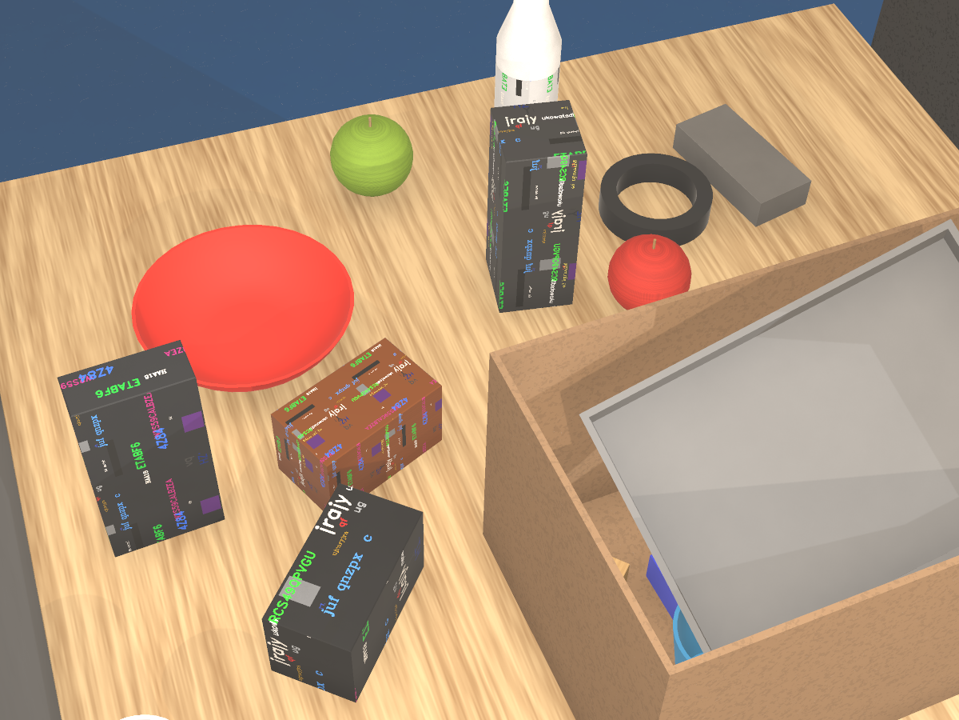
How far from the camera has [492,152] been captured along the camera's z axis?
1218 millimetres

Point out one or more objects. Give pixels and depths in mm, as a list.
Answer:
- box (534, 204): 1198 mm

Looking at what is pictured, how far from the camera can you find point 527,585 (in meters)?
1.056

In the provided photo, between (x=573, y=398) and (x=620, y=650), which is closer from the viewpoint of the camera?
(x=620, y=650)

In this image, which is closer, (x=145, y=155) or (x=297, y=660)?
(x=297, y=660)

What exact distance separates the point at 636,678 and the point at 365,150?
0.630 m

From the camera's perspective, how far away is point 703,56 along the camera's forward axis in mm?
1538

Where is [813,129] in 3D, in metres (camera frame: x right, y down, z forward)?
(0.339, -0.234, 1.465)

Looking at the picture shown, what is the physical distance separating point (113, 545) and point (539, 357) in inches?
14.62

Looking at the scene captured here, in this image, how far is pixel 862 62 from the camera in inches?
60.52

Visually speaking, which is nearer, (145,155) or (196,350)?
(196,350)

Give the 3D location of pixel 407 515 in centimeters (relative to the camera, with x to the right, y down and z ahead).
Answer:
(-5.3, 11.4, 106.1)

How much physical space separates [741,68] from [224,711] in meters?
0.873

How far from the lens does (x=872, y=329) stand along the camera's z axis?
994mm

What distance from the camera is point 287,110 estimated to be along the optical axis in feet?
8.568

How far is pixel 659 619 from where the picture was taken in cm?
109.1

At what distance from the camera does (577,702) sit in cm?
102.2

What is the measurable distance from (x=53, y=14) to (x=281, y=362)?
179.6cm
